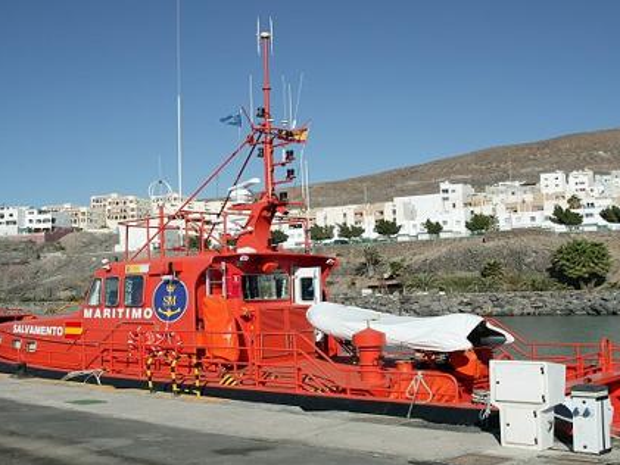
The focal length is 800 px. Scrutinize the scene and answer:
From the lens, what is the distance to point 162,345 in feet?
48.1

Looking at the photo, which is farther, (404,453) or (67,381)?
(67,381)

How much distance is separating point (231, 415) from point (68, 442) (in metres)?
2.70

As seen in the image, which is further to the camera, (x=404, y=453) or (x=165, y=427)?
(x=165, y=427)

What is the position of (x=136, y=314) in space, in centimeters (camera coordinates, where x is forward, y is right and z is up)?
(1546, -338, -159)

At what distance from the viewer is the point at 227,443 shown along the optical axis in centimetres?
950

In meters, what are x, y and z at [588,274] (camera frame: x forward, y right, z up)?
(70.05, 23.68, -3.58)

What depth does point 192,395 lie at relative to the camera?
1369cm

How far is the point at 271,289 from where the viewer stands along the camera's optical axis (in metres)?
15.0

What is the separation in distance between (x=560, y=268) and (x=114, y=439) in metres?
67.5

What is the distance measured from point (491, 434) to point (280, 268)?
616 centimetres

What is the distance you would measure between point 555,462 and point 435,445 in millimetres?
1404

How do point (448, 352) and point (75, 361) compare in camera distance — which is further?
point (75, 361)

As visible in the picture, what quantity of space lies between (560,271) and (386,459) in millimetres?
67829

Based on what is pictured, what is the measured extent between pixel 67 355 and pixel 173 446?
8.50m

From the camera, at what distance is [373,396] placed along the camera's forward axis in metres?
11.9

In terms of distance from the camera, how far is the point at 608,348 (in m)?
12.9

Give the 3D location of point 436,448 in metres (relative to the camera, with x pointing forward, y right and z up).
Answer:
(9.15, 1.42, -2.43)

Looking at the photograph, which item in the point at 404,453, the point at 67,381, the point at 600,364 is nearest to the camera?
the point at 404,453

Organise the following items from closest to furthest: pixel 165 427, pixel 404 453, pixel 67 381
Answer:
pixel 404 453 → pixel 165 427 → pixel 67 381

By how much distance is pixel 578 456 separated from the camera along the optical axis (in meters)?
8.70

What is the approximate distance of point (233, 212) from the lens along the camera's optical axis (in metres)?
15.4

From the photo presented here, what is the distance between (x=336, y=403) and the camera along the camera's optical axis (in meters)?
11.9
